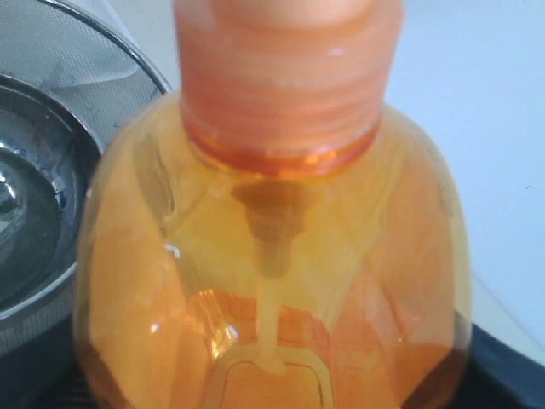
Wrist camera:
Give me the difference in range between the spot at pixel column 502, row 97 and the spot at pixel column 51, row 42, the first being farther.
8.6 cm
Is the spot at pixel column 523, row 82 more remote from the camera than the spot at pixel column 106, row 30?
yes
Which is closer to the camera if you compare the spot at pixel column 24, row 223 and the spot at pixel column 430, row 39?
the spot at pixel column 24, row 223
